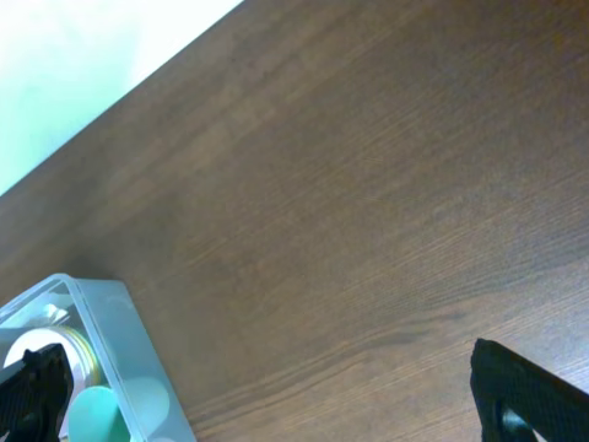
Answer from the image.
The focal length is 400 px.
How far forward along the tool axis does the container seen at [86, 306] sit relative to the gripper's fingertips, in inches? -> 10.0 in forward.
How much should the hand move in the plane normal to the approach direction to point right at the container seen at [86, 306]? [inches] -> You'd move 7.0 in to the left and 6.8 in down.
